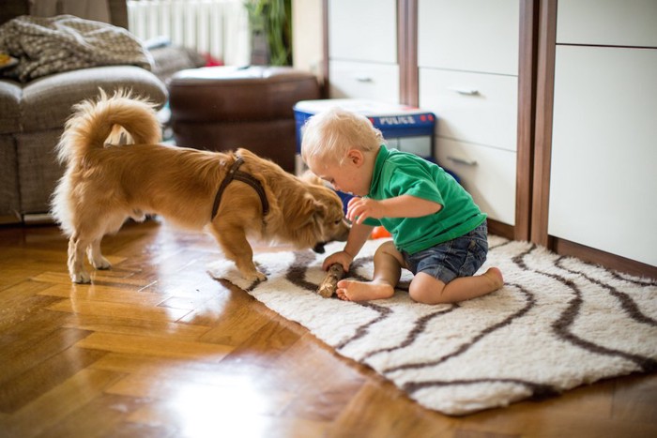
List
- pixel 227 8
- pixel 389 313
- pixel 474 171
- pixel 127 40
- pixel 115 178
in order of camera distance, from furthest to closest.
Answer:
1. pixel 227 8
2. pixel 127 40
3. pixel 474 171
4. pixel 115 178
5. pixel 389 313

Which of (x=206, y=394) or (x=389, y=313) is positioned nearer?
(x=206, y=394)

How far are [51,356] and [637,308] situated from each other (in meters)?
1.36

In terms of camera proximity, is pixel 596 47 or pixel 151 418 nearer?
pixel 151 418

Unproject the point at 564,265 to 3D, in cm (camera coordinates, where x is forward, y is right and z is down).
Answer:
(204, 69, 14)

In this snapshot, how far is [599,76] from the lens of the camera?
190cm

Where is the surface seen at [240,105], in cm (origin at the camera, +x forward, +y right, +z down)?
(328, -41, -53)

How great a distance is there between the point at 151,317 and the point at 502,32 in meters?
1.39

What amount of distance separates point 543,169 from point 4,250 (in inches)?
71.9

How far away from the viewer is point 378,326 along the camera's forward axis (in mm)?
1613

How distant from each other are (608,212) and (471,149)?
63cm

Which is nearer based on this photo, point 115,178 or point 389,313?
point 389,313

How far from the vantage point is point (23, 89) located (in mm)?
2758

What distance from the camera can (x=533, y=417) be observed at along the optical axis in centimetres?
123

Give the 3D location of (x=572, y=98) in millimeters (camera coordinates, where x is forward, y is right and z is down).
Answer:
(2002, 694, -342)

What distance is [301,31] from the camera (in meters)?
3.79

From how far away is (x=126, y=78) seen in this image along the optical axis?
2.73 meters

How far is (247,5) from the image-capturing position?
13.9 ft

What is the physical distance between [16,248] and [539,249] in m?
1.78

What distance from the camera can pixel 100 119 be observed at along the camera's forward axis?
6.89ft

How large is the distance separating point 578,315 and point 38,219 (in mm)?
2096

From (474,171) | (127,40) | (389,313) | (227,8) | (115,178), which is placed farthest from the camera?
(227,8)

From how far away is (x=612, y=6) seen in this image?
1.83 metres
